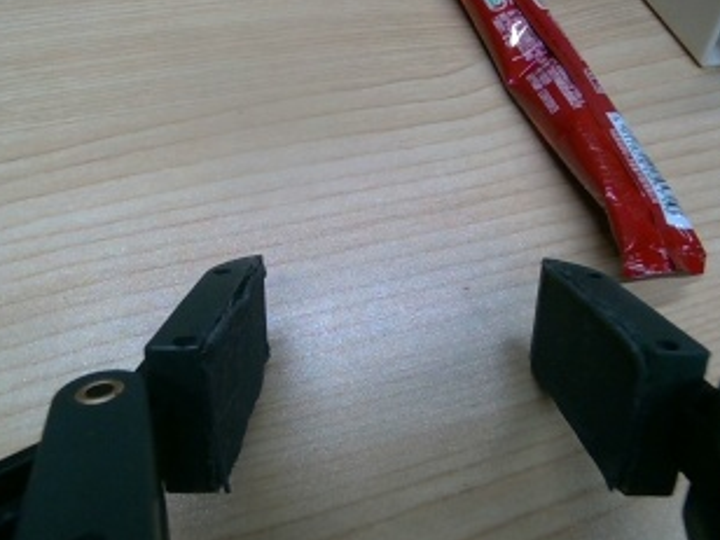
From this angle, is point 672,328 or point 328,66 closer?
point 672,328

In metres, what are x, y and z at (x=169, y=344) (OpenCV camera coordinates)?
(-0.026, 0.010, 0.068)

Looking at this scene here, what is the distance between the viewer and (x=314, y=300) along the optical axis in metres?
0.117

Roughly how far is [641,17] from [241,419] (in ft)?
0.595

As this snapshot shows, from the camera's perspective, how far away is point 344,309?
11.6cm

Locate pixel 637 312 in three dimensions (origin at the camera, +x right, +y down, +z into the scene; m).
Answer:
(0.039, 0.006, 0.072)

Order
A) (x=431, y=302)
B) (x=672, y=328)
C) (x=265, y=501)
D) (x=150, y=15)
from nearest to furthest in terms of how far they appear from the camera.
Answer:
(x=672, y=328) → (x=265, y=501) → (x=431, y=302) → (x=150, y=15)

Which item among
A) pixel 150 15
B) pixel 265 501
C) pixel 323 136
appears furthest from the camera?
pixel 150 15

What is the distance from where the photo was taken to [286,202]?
13.0 cm

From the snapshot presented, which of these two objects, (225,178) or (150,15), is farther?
(150,15)

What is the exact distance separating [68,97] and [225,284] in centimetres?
10.4

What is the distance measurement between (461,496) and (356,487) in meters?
0.020

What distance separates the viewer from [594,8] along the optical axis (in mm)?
173

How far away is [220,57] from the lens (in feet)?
0.514

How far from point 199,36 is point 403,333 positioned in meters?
0.118

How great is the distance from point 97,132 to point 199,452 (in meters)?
0.108

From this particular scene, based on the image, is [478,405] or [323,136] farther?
[323,136]

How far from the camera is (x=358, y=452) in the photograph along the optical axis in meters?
0.100

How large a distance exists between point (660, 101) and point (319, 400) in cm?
13.3

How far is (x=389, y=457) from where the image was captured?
0.329 feet

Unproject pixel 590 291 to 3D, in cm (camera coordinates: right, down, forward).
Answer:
(3.5, 0.3, 7.8)

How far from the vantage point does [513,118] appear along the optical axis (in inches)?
5.77

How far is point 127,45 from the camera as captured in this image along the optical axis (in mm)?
159
